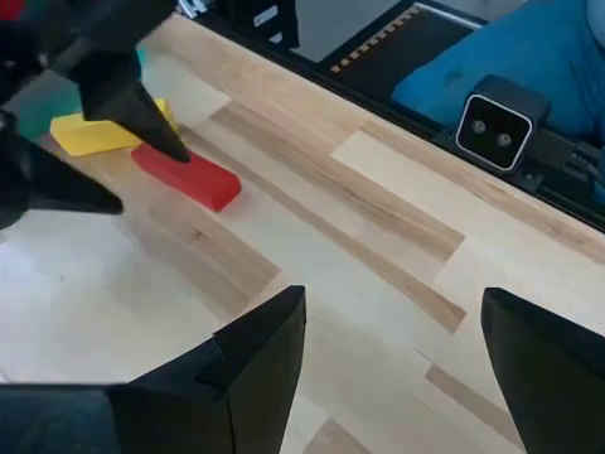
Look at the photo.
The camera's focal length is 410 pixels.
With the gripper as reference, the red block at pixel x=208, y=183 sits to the left.
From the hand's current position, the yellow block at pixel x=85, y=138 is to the left.
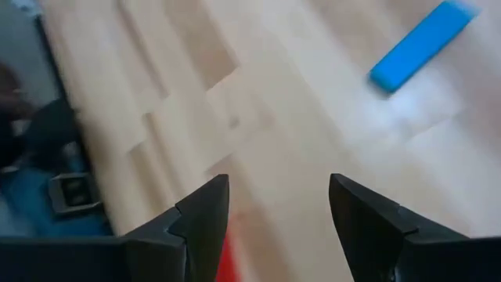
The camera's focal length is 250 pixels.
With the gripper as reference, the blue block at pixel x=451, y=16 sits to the right.
